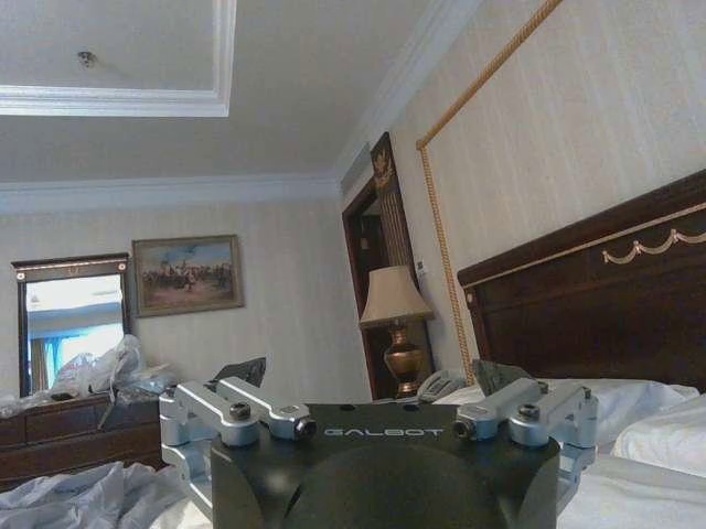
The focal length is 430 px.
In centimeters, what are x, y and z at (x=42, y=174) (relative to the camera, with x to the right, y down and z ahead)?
(-221.8, -67.6, 310.3)

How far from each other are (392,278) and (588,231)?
1.168m

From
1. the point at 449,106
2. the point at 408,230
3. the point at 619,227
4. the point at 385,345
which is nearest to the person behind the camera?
the point at 619,227

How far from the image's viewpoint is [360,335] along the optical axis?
3736mm

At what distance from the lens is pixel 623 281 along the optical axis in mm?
1299

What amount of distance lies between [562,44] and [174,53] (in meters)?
1.915

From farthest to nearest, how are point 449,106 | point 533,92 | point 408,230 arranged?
point 408,230 → point 449,106 → point 533,92

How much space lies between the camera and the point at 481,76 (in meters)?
1.913

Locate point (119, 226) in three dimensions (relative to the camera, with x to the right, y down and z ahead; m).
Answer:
(-1.796, -0.324, 3.377)

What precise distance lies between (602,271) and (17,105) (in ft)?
9.781

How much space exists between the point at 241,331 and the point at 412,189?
179.8cm

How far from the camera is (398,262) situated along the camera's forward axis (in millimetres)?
2848

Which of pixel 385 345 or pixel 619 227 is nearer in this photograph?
pixel 619 227

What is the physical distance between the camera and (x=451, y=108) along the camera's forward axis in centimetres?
214.0

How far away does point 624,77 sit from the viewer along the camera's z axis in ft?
4.229

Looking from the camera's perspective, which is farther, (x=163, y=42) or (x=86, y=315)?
(x=86, y=315)

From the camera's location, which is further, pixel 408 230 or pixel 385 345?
pixel 385 345

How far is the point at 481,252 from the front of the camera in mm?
2039

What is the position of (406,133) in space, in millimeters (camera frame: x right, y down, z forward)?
(357, -820, 2641)

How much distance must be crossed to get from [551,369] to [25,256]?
3.509 metres

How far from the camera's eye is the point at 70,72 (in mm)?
2313

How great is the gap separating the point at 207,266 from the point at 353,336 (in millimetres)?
1349

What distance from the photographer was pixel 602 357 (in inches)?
55.28
